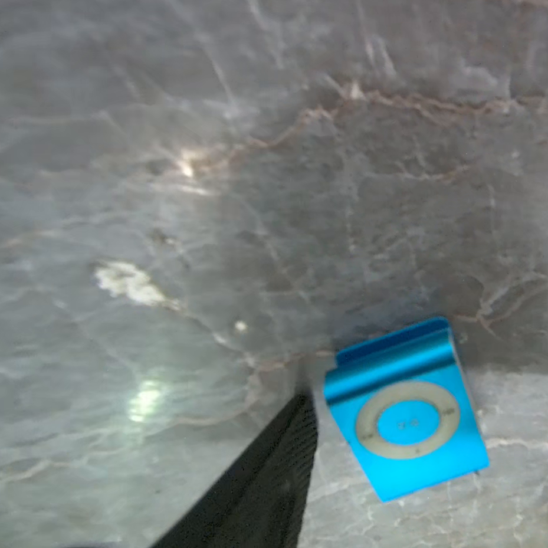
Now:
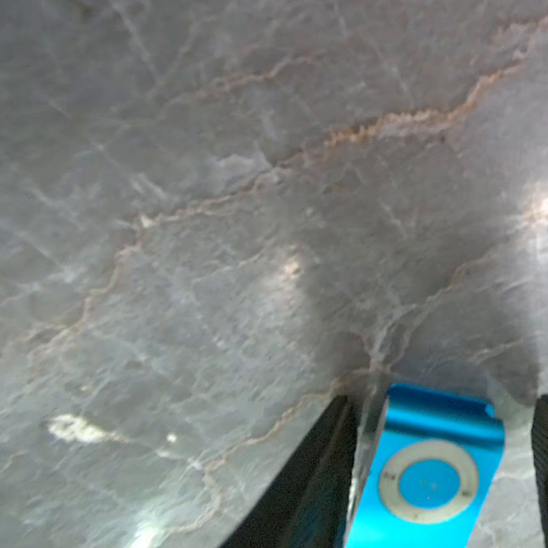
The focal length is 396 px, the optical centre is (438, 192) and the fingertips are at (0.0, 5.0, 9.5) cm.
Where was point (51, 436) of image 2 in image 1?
[93, 281]
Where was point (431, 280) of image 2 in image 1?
out of view
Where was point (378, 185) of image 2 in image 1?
out of view
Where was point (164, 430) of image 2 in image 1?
[237, 316]
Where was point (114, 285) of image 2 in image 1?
[279, 143]
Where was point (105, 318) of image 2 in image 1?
[245, 175]
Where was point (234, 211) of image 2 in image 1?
[449, 123]
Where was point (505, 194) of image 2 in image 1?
out of view
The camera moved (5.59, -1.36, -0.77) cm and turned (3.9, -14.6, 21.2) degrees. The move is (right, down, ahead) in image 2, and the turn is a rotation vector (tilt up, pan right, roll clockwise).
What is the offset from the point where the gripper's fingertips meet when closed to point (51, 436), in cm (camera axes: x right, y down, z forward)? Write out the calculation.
Same point in image 1: (93, 281)
Lens distortion: small
Corrected for the turn = (93, 281) rotated by (-3.9, 14.6, -21.2) degrees = (283, 381)
Disparity in x = 283 - 51 = 232 px
Pixels from centre = 283 - 438 = -155 px
Depth = (focal length · move right - pixels from centre · move ahead) / disparity = (396 · 5.59 - (-155) · (-0.77)) / 232 = (2213.64 - 119.35) / 232 = 2094.29 / 232 = 9.0 cm
Right of the camera ≈ -8.9 cm
Down from the camera ≈ 5.2 cm
From the fingertips = (right, down, depth) - fingertips = (-8.9, 5.2, 9.0) - (0.0, 5.0, 9.5) = (-8.9, 0.2, -0.5) cm
Would the fingertips close on that exact spot? no
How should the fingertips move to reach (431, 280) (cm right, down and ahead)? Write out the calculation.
Same point in image 1: out of view, so can't triangulate
Estimated depth ≈ 8.5 cm
Right of the camera = (x - centre x) · depth / focal length = (431 - 438) · 8.5 / 396 = -0.2 cm
Down from the camera = (y - centre y) · depth / focal length = (280 - 192) · 8.5 / 396 = 1.9 cm
From the fingertips = (right, down, depth) - fingertips = (-0.2, 1.9, 8.5) - (0.0, 5.0, 9.5) = (-0.2, -3.1, -1.0) cm
Would the fingertips close on that exact spot? no
